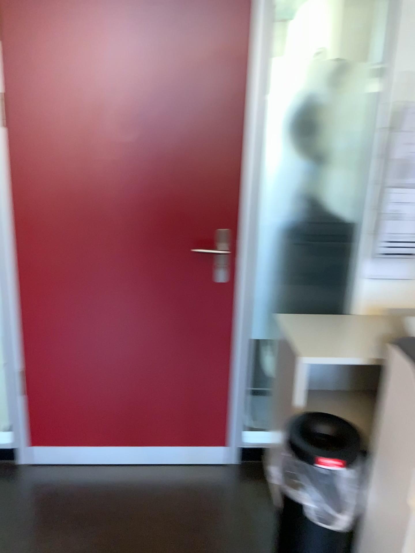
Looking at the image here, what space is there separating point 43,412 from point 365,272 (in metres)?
1.58

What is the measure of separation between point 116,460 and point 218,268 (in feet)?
3.43

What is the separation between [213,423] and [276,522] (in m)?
0.48

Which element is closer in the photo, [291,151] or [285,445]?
[285,445]

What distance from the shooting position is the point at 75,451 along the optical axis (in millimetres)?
2170

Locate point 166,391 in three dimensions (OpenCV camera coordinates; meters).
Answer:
(-0.18, 0.55, 2.10)

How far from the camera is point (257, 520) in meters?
1.88

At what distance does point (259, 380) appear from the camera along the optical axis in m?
2.12

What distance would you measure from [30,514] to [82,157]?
1.43 meters

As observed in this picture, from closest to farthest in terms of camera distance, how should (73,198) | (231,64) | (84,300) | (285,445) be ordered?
(285,445)
(231,64)
(73,198)
(84,300)

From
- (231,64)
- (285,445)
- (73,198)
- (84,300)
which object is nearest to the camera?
(285,445)

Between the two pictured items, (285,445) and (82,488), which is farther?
(82,488)

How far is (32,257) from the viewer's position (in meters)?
1.91

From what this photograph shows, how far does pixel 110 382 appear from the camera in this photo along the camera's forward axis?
2.08 meters

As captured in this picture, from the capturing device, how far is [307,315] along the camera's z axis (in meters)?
1.90

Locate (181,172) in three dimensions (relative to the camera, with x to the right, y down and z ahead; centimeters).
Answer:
(-10, -38, 182)

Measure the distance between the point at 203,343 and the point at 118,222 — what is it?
636 millimetres

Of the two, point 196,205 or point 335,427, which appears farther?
point 196,205

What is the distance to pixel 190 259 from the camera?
1924 mm

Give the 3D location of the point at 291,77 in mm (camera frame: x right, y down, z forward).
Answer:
(321, -727, 1746)

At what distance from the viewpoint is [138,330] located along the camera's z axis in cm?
201

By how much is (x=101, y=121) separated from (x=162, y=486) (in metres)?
1.56

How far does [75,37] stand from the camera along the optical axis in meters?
1.68
